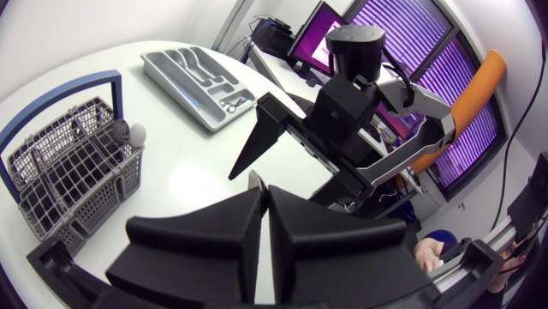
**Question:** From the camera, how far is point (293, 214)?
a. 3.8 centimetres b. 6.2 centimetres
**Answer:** b

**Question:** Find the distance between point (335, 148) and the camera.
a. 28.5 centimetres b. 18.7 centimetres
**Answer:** b

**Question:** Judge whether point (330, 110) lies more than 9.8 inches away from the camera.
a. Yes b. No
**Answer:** b

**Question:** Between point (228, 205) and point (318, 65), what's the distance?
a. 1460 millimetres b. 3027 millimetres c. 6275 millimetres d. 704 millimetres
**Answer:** a

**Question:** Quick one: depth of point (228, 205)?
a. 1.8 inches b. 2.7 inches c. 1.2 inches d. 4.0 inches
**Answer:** b

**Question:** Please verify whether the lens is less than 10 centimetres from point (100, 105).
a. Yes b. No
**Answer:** b

